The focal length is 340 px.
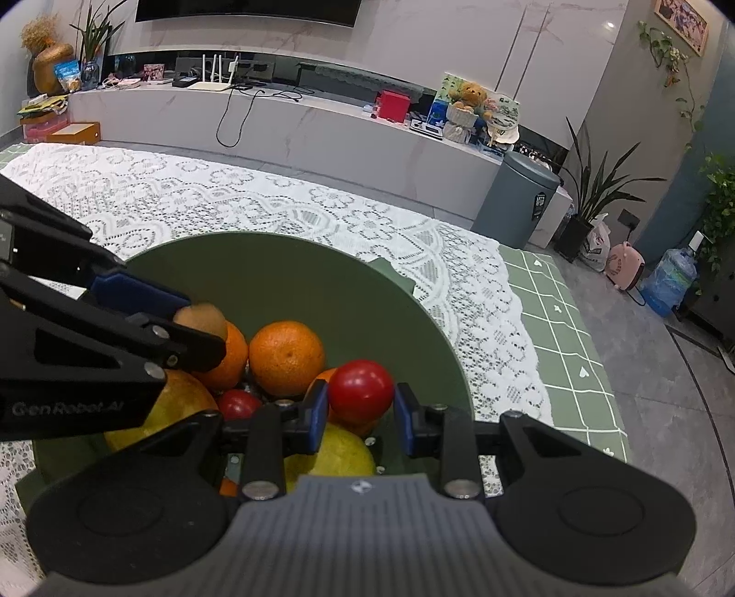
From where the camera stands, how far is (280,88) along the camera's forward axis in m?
1.370

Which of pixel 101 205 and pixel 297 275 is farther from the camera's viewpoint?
pixel 101 205

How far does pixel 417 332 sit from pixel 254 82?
171.6cm

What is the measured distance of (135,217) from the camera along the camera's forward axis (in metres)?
0.303

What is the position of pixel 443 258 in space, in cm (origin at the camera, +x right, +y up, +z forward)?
(9.4, 5.8, 38.4)

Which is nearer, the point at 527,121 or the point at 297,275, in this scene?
the point at 297,275

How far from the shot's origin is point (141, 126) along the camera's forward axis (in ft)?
4.255

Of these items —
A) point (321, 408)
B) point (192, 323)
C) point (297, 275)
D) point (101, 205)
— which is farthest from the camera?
point (101, 205)

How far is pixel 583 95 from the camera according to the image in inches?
46.77

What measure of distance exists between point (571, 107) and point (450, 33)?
68.9 cm

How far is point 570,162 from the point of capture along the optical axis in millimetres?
1434

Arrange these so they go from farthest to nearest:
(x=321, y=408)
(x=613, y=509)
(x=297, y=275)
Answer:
1. (x=297, y=275)
2. (x=321, y=408)
3. (x=613, y=509)

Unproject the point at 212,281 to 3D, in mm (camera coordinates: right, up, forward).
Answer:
(-90, 17, 193)

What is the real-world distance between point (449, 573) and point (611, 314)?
1709 millimetres

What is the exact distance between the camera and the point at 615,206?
61.23 inches

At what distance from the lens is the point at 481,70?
1237 millimetres

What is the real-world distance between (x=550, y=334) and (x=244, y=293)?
12.27 inches

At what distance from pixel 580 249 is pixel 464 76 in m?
1.056

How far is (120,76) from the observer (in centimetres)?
129.6

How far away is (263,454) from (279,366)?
0.400 feet

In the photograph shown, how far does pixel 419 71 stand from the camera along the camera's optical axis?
4.253ft

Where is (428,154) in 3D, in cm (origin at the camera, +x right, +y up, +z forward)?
(28.1, 65.1, 132.5)

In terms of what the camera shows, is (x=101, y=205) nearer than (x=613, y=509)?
No
